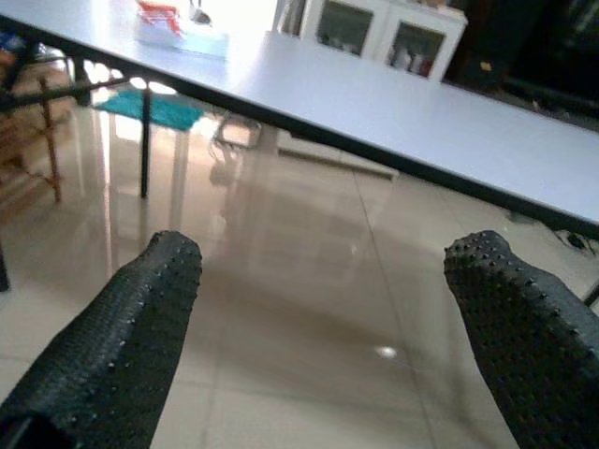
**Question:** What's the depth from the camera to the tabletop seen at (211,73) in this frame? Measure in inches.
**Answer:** 22 in.

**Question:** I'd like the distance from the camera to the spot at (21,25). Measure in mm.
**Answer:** 537 mm.

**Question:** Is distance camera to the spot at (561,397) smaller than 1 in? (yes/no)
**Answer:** No.

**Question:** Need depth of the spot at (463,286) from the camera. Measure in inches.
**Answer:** 4 in.

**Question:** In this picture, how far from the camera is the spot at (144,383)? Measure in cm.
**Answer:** 7 cm.

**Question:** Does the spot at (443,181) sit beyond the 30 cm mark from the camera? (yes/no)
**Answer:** Yes.

